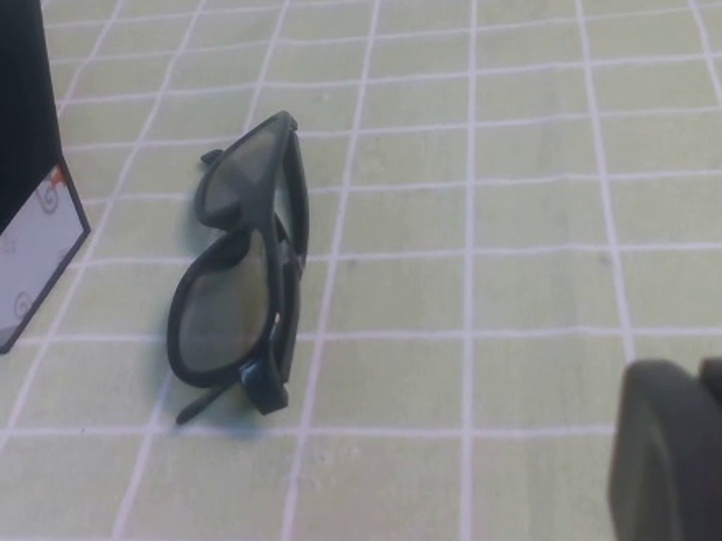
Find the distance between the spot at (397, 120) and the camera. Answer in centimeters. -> 42.8 cm
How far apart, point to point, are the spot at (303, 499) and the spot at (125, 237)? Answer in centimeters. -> 15.1 cm
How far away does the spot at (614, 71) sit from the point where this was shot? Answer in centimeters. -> 43.4 cm
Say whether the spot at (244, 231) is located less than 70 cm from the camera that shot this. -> yes
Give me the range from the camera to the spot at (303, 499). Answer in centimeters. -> 28.4 cm
